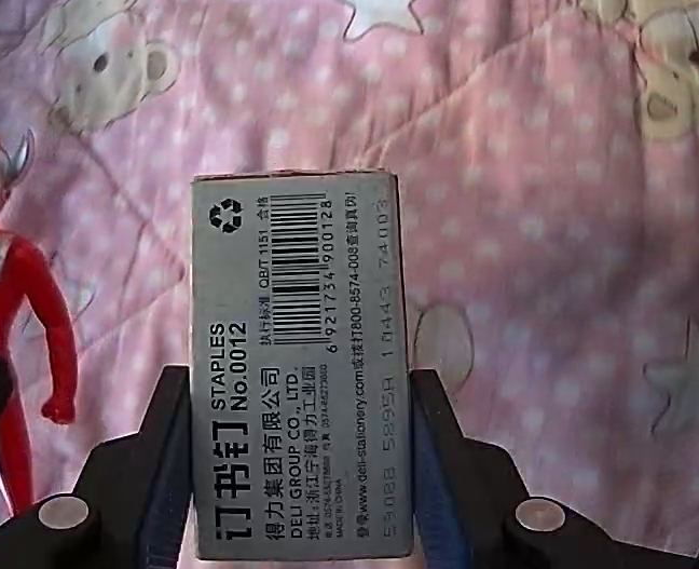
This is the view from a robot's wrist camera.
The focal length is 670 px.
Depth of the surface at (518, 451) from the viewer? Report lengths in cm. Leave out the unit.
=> 14.7
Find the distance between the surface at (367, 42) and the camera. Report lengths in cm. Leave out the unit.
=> 16.8
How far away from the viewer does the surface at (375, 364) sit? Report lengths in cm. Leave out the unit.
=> 11.2
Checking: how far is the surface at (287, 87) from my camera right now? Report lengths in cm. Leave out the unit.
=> 17.4
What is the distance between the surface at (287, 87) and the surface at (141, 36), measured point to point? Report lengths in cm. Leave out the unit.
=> 5.6
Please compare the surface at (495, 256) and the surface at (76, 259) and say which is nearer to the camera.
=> surface at (495, 256)
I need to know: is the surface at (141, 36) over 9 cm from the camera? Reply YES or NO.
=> YES
